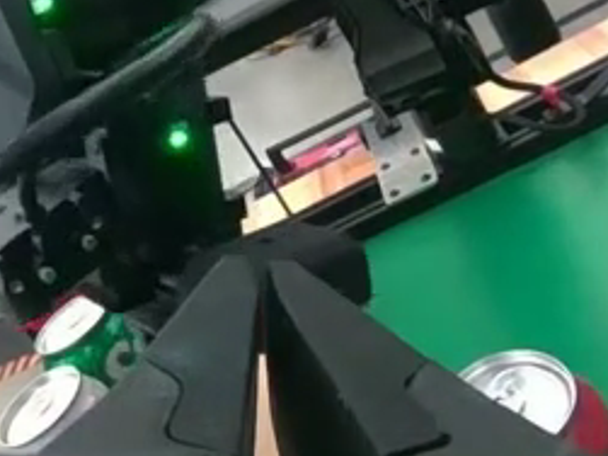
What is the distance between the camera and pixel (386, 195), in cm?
about 71.1 centimetres
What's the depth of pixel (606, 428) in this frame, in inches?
about 12.5 inches
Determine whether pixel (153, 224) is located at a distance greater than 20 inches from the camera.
no
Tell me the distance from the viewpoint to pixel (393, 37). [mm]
about 611 millimetres
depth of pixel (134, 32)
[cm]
about 26.7 centimetres
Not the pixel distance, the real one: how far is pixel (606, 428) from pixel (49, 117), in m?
about 0.234 metres
